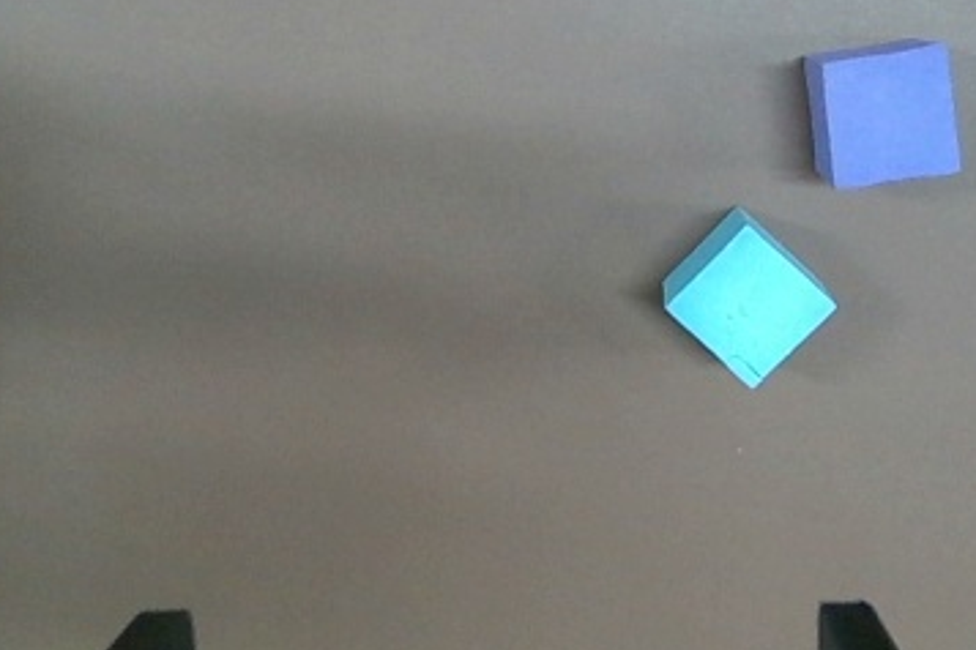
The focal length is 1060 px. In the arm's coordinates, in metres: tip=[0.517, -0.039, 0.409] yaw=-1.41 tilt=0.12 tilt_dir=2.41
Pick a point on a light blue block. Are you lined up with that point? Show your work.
Light blue block: pixel (742, 290)
Going straight down, the gripper lands at: (622, 200)
Offset right in the picture ≈ 0.060 m
Offset up in the picture ≈ -0.036 m
Picture right, in the arm's axes = (cos(yaw), sin(yaw)) = (cos(-1.41), sin(-1.41)) = (0.160, -0.987)
Picture up, in the arm's axes = (-sin(yaw), cos(yaw)) = (0.987, 0.160)
Move = offset right × picture right + offset up × picture up = 0.060 × (0.160, -0.987) + (-0.036) × (0.987, 0.160) = (-0.026, -0.065) m
Goal = tip + move = (0.517, -0.039) + (-0.026, -0.065) = (0.491, -0.104) m
Distance to move = √((-0.026)² + (-0.065)²) = 0.070 m
Lined up (within 0.02 m)? 0.070 ≥ 0.02, so no
